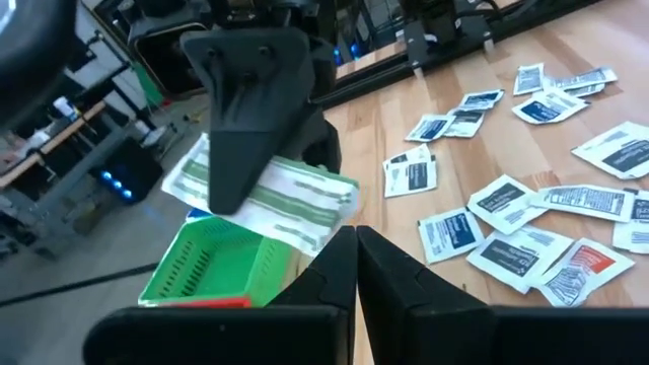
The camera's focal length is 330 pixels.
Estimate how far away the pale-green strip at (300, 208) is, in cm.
14.1
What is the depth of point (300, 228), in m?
0.131
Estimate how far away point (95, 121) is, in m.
3.190
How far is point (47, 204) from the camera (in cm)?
269.6
